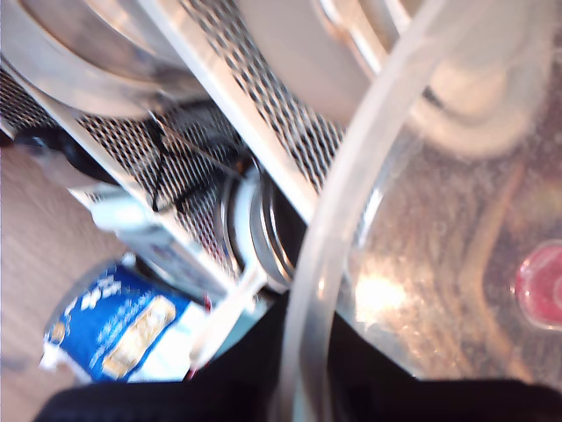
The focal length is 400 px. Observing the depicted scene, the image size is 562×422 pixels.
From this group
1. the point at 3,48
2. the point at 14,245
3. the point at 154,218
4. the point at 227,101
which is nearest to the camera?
the point at 227,101

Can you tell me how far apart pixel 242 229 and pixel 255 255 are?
0.130 feet

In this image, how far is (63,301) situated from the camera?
0.90m

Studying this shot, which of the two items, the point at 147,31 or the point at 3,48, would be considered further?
the point at 3,48

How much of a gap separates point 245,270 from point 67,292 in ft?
1.97

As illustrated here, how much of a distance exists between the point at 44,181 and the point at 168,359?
1.571 feet

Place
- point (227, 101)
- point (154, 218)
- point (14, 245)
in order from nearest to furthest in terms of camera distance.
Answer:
point (227, 101) → point (154, 218) → point (14, 245)

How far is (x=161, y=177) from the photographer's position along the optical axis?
570mm

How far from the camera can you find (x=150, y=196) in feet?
1.84

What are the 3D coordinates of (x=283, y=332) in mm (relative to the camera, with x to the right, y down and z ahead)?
(-2, 29, 101)

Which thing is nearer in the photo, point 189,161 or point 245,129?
point 245,129

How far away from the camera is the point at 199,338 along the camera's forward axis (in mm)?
455

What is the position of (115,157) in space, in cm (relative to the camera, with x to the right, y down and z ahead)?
(-23.5, -8.2, 53.5)

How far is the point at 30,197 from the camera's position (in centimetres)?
85.9

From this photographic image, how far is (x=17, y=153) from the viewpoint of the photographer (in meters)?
0.84

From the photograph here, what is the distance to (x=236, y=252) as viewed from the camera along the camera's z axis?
0.53 meters

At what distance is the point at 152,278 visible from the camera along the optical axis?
2.626ft

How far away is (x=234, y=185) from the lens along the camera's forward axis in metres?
0.53

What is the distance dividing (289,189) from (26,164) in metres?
0.79

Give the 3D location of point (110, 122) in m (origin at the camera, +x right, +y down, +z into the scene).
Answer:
(-0.238, -0.127, 0.527)

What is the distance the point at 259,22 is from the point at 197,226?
404 millimetres

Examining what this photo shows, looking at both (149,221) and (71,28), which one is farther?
(149,221)
